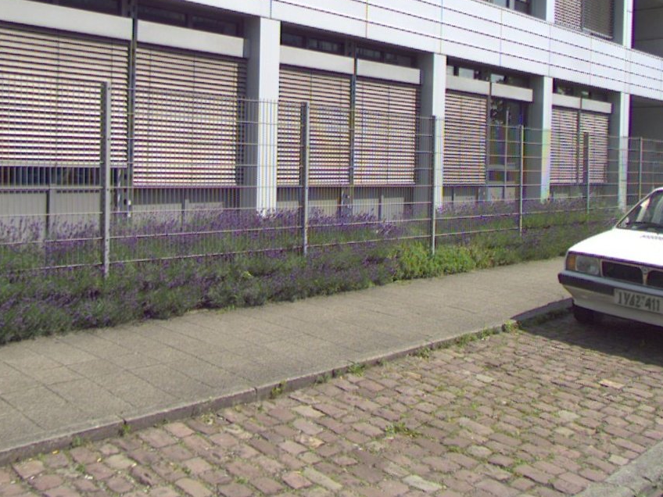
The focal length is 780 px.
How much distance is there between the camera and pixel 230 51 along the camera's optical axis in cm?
1108

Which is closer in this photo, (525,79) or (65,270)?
(65,270)

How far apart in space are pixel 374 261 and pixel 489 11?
9.61 metres

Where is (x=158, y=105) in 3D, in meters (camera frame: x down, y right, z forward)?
(-1.86, -2.34, 10.18)

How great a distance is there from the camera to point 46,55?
8.76m

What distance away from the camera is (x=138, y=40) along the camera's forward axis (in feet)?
32.1

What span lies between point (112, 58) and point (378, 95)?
580 cm

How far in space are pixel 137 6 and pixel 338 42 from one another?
378 centimetres

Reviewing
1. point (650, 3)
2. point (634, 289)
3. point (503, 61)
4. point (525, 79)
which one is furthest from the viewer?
point (650, 3)

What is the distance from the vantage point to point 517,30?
687 inches

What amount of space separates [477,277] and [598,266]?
2280mm

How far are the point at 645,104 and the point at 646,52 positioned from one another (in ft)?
15.2

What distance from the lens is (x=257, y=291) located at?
284 inches

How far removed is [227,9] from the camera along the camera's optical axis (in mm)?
10827

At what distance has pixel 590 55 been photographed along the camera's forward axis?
2042 centimetres

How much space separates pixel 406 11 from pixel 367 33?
1307 millimetres

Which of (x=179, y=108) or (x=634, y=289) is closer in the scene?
(x=634, y=289)

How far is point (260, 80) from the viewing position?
37.3 ft

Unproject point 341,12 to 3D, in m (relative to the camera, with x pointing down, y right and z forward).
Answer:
(-3.75, 0.16, 12.68)

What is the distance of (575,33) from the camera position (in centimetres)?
1965

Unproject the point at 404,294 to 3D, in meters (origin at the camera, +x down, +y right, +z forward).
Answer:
(0.44, 0.72, 8.23)

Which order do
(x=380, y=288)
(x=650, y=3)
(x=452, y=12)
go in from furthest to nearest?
1. (x=650, y=3)
2. (x=452, y=12)
3. (x=380, y=288)

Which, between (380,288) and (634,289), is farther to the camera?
(380,288)
